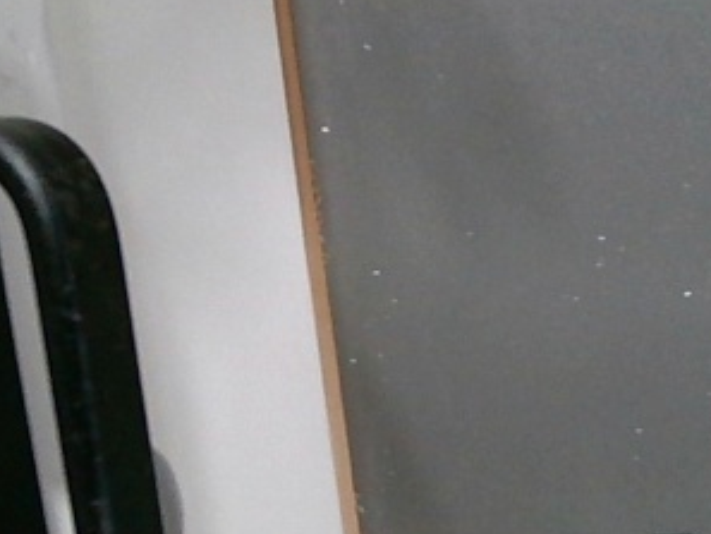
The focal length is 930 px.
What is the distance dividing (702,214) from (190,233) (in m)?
0.139

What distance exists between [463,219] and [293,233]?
5.1 cm

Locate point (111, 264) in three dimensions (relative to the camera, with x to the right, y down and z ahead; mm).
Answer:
(-36, 0, 142)

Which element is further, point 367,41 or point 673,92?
point 367,41

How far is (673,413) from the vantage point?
0.265 m

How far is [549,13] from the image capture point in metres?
0.258

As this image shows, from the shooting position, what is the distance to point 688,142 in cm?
25.0

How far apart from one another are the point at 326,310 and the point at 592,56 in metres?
0.109

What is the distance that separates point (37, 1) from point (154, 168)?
0.044m

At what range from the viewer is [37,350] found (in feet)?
0.558

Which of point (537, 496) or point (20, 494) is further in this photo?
point (537, 496)

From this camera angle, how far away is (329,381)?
285 millimetres

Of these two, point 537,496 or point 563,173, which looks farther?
point 537,496

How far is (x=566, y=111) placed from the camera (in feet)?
0.857

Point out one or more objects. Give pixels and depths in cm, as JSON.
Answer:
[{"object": "handle bar", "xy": [113, 456], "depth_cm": 14.0}]

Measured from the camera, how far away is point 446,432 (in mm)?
293

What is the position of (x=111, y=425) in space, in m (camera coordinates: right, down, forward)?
(-0.035, 0.023, 0.140)

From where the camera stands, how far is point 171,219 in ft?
0.700
